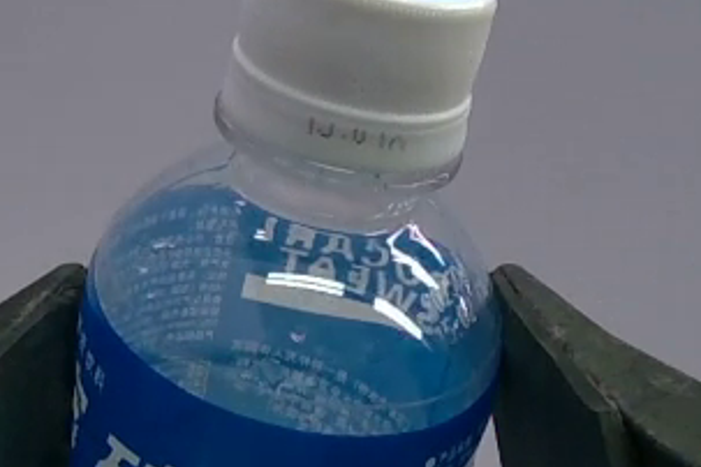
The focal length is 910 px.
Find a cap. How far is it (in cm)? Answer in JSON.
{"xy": [359, 1], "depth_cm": 10.5}
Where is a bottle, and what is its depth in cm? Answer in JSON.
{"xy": [278, 428], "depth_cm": 10.6}
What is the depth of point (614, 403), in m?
0.09
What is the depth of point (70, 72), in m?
0.48
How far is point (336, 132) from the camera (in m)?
0.11
